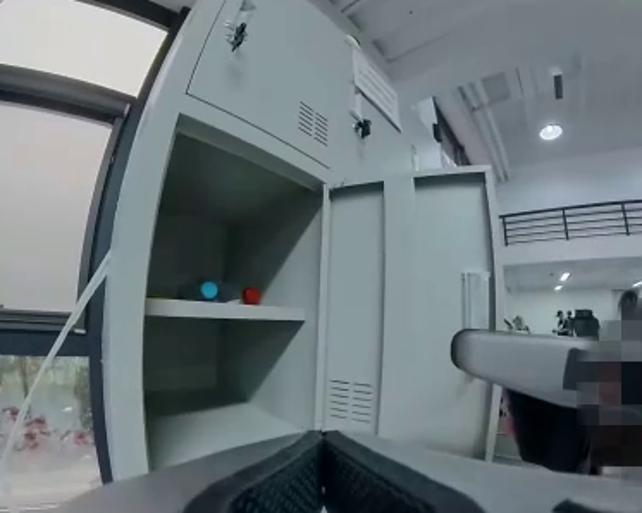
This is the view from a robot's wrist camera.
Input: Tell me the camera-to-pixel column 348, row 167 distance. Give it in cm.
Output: It's 48.1 cm away.
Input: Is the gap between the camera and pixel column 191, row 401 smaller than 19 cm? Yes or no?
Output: No.
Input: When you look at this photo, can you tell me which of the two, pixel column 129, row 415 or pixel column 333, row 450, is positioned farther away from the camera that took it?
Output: Pixel column 129, row 415, it's more distant.
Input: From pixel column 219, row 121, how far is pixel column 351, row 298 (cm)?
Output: Estimated: 29.9 cm.
